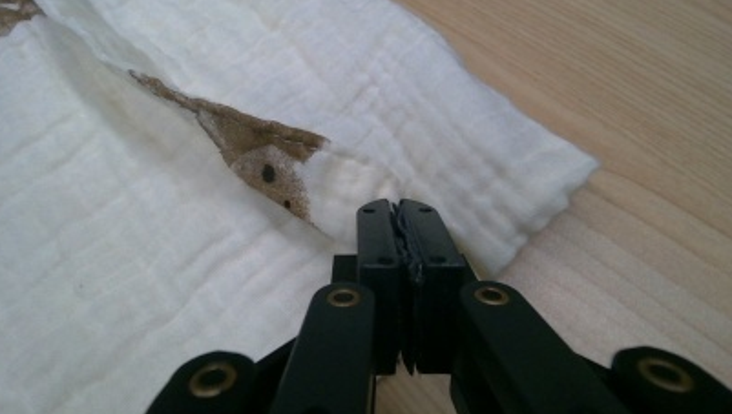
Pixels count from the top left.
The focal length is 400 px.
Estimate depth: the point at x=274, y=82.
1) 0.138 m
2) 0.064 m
1) 0.138 m
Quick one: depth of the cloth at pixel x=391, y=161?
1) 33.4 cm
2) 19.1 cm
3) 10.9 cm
3) 10.9 cm
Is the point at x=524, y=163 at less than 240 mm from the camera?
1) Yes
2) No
1) Yes
